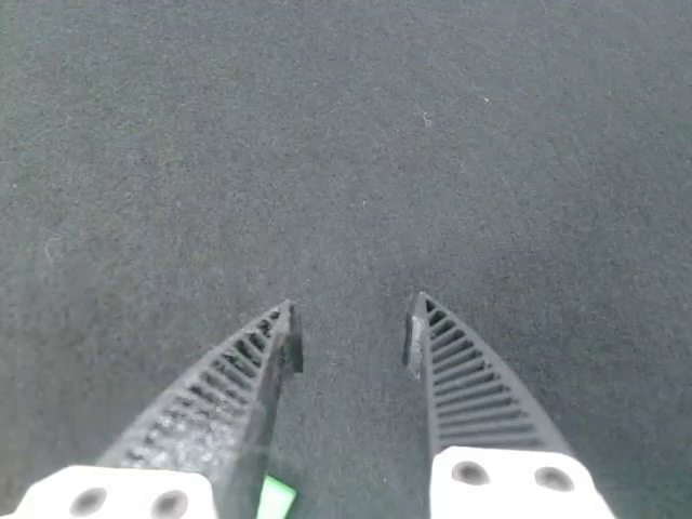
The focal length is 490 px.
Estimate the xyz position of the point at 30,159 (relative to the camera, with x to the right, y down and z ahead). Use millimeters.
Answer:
(-136, -41, 217)

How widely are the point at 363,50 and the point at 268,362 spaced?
16.4cm

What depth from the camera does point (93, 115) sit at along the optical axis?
223mm

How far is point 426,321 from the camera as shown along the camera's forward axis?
4.76 inches

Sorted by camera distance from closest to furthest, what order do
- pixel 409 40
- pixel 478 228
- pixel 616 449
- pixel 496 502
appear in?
1. pixel 496 502
2. pixel 616 449
3. pixel 478 228
4. pixel 409 40

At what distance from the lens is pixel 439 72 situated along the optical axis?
8.36 inches

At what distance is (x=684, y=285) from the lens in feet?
0.57

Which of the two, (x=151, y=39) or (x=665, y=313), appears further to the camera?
(x=151, y=39)

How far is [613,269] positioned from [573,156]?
47mm

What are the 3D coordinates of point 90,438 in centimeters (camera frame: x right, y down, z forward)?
(-8.9, 6.6, 17.5)

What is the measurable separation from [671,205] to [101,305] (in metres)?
0.22

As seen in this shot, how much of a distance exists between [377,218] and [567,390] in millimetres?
90

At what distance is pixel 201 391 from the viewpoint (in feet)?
0.32

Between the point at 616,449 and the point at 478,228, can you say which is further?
the point at 478,228

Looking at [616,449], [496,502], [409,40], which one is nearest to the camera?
[496,502]

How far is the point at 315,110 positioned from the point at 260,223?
0.06m

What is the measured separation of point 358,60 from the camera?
8.62 inches

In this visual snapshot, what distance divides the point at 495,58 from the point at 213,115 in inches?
4.92

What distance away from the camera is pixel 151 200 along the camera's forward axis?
0.673ft

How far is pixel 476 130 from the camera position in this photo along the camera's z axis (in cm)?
20.2

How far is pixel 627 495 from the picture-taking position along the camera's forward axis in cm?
15.4

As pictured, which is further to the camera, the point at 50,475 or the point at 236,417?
the point at 50,475

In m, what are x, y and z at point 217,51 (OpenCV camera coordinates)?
(-0.057, -0.093, 0.229)
